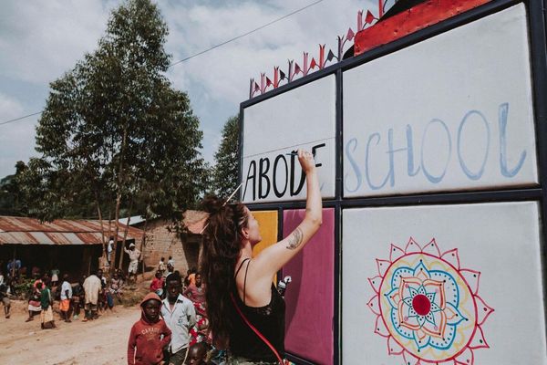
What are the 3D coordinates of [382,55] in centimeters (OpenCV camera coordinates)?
(63, -73, 209)

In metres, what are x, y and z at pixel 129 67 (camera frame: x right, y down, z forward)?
(-5.36, -4.25, 13.44)

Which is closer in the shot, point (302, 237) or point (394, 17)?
point (302, 237)

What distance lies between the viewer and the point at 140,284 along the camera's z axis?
17453 mm

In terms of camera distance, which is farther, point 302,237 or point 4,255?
point 4,255

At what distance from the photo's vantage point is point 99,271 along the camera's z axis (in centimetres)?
1200

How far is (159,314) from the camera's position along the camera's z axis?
426 centimetres

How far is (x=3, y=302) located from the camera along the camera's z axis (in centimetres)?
1136

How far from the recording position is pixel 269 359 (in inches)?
68.4

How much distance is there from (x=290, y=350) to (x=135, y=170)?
12899 millimetres

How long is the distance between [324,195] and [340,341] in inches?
34.6

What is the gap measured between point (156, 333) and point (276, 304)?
2948 mm

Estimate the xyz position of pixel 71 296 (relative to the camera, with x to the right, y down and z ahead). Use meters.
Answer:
(-6.03, 3.39, 10.82)

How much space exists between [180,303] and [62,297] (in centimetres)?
786

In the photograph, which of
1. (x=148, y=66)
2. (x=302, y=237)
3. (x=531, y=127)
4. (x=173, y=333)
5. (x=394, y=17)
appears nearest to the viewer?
(x=531, y=127)

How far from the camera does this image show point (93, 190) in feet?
46.5

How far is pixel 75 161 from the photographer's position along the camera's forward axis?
13.6 meters

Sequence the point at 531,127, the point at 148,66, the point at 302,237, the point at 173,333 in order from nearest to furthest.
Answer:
the point at 531,127 < the point at 302,237 < the point at 173,333 < the point at 148,66

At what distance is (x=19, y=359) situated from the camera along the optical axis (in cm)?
746

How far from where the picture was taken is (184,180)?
48.4 ft

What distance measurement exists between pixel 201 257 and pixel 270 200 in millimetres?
933

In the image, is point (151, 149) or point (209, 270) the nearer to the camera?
point (209, 270)

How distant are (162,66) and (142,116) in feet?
7.68
